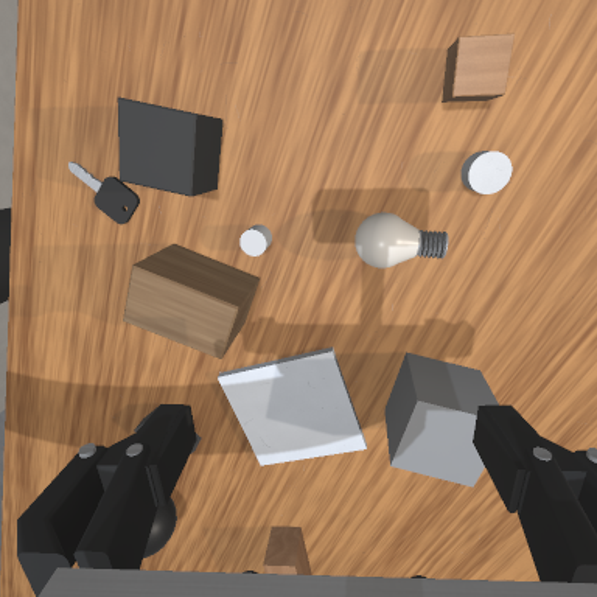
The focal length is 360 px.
In which lateral direction, left or right, does the block near (168, 148) sit relative to the gripper?

left

does the gripper need to shift left to line up with the cap near (485, 171)

No.

Looking through the gripper camera, what's the vertical distance between the gripper's aim line and the block near (190, 299)? (in inches) Digits only. Use signs: + is down.

-0.6

how to center the jaws on the point at (233, 221)? left or right, up or down, how much
(in inches) Digits only. Use signs: + is right and down.

(-2.6, -2.1)

Lining up with the cap near (255, 240) — what's the left/right and up/down move for the gripper? (in inches) Digits only. Use signs: + is right and down.

(-1.9, -1.7)

